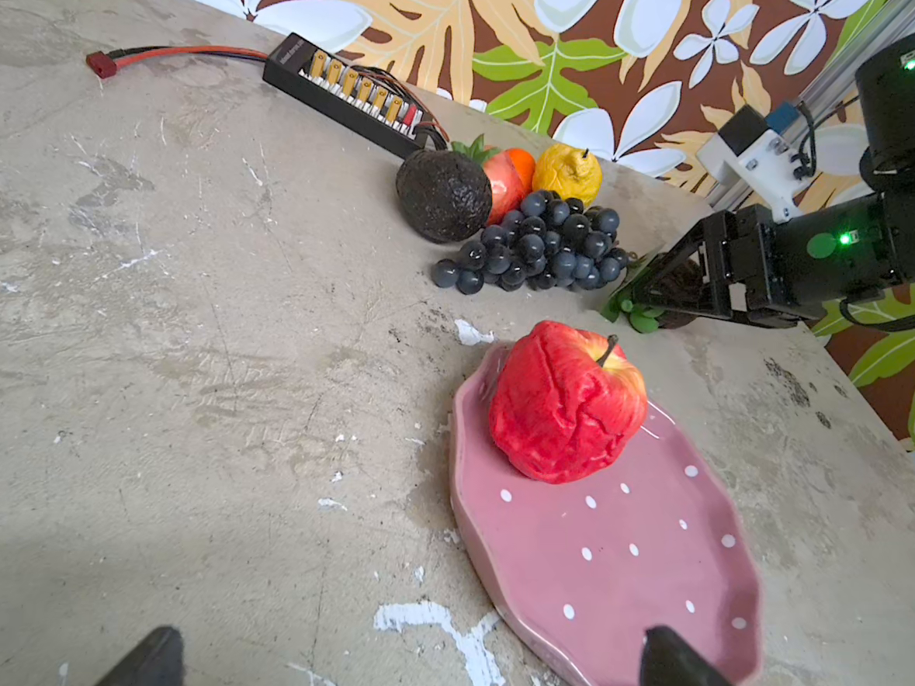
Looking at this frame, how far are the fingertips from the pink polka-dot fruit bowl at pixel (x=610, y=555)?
20.9 cm
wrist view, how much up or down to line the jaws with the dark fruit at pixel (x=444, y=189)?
2.8 cm up
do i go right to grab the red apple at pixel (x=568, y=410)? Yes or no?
yes
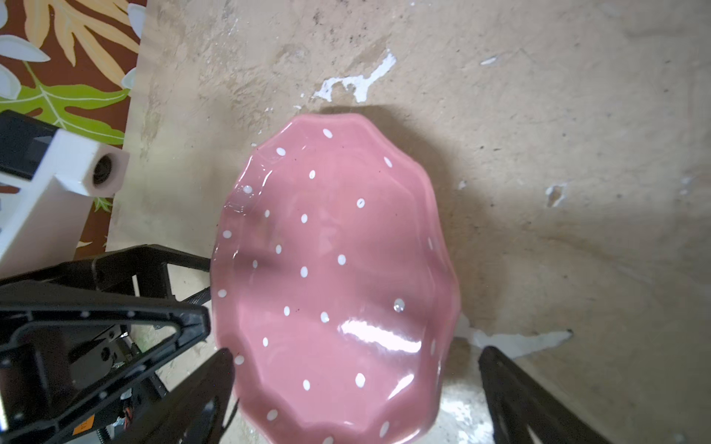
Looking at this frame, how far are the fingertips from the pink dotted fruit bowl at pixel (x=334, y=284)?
6.2 cm
